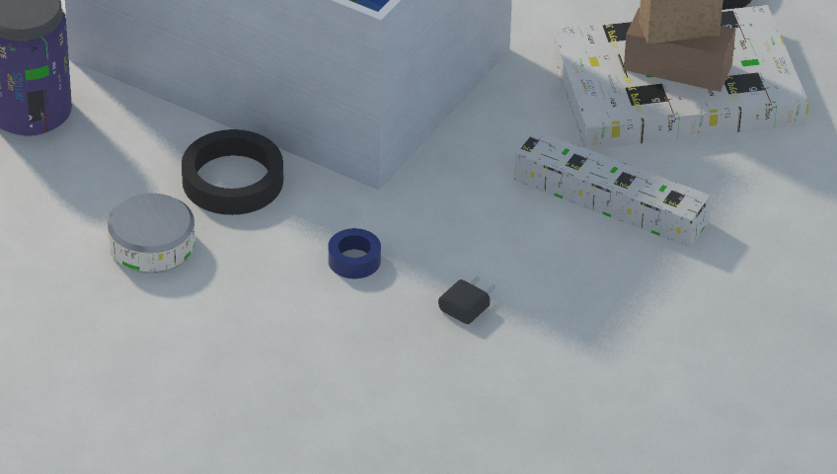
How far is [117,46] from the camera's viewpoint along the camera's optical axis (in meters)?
3.618

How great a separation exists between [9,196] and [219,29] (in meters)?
0.268

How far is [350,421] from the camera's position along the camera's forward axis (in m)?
3.296

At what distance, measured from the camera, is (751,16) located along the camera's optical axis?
3.695 metres

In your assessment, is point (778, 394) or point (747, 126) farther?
point (747, 126)

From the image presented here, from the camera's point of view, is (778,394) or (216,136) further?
(216,136)

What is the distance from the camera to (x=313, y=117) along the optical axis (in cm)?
351.9

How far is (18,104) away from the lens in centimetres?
354.8

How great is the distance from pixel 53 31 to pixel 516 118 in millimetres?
482

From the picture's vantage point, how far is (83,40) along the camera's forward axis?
364.2cm

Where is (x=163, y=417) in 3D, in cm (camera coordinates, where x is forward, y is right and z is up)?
(329.6, -23.8, -16.8)

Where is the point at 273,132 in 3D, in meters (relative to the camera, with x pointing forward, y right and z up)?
(3.566, -0.146, 0.105)

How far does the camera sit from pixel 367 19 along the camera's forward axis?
339.1 centimetres

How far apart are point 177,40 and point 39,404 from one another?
45.2 centimetres

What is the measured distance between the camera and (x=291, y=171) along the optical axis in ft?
11.648

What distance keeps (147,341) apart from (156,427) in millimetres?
115
